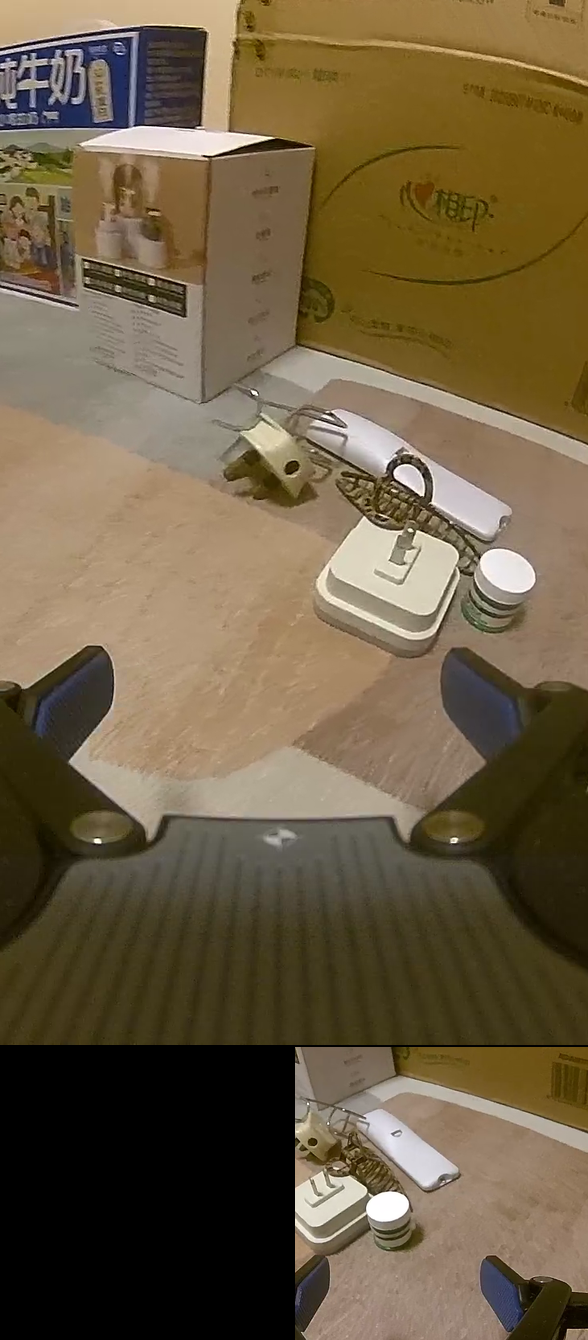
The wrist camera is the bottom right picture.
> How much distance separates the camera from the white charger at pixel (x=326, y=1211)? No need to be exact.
I'd estimate 27 cm.
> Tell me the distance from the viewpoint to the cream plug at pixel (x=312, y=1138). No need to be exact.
About 35 cm.
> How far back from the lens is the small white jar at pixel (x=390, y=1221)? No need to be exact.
The depth is 25 cm.
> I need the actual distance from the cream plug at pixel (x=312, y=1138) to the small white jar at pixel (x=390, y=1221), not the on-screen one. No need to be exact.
Best guess: 15 cm.
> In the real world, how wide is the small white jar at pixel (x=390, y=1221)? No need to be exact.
3 cm or so.
